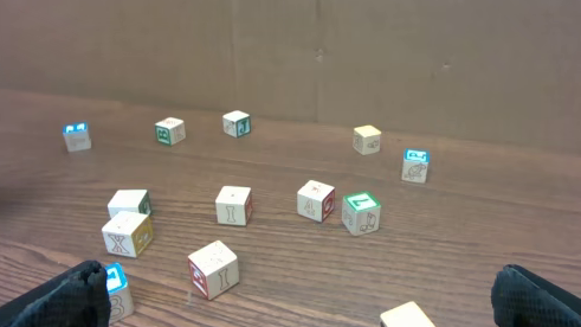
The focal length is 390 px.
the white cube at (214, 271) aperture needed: 40 millimetres
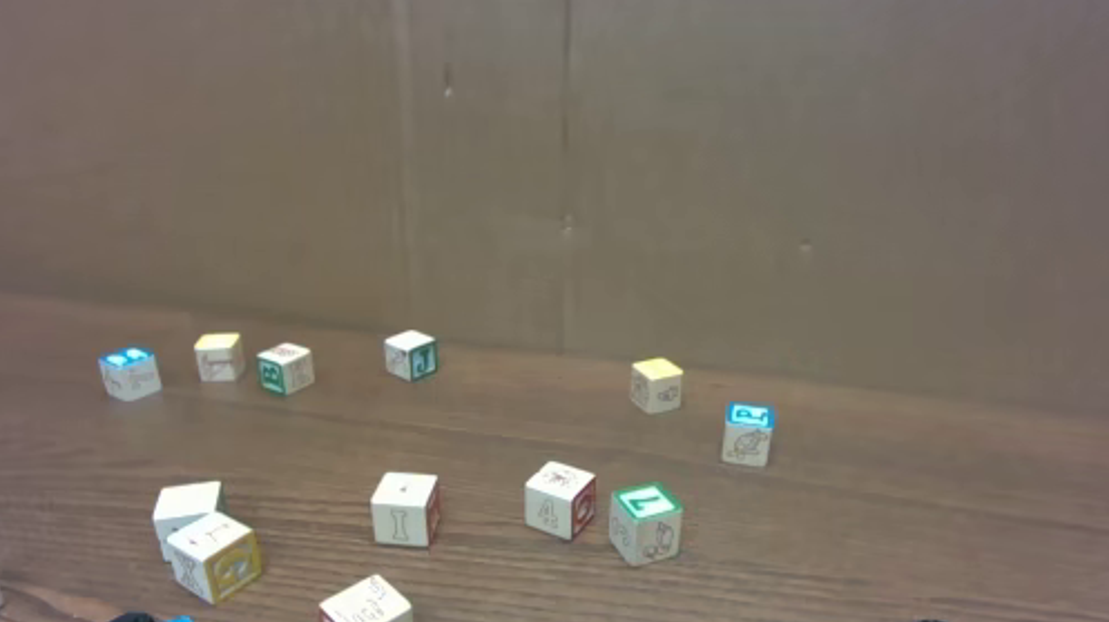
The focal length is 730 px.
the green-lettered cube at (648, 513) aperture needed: 37 millimetres
